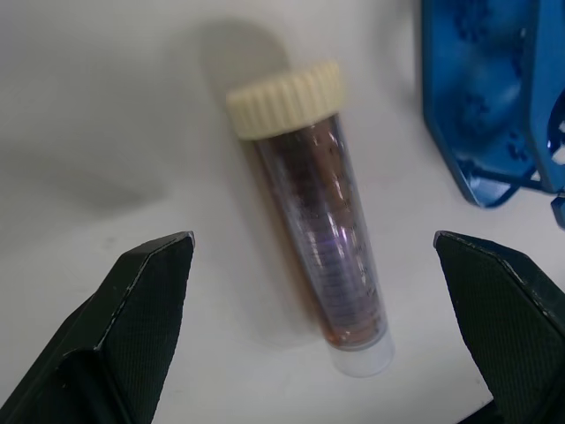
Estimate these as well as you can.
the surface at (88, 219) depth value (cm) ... 10.8
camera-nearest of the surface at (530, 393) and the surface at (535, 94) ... surface at (530, 393)
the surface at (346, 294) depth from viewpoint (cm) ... 12.4
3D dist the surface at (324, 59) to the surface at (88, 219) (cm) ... 9.3
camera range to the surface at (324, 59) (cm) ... 11.9
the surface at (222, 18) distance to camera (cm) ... 10.4
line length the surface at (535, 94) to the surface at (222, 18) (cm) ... 9.2
